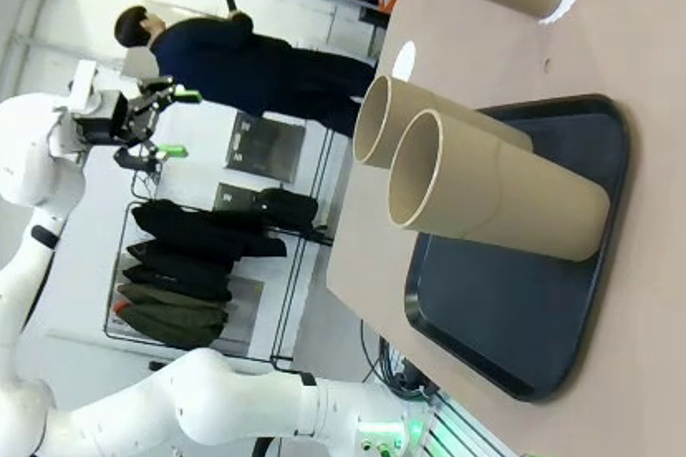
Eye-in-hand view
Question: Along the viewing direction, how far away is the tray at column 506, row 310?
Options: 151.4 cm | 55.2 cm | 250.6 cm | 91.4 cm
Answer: 55.2 cm

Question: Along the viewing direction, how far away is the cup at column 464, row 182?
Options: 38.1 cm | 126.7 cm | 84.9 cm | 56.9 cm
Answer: 38.1 cm

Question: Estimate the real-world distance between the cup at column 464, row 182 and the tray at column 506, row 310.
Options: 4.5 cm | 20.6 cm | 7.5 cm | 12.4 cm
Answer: 20.6 cm

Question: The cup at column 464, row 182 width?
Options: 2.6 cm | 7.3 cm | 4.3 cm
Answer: 7.3 cm

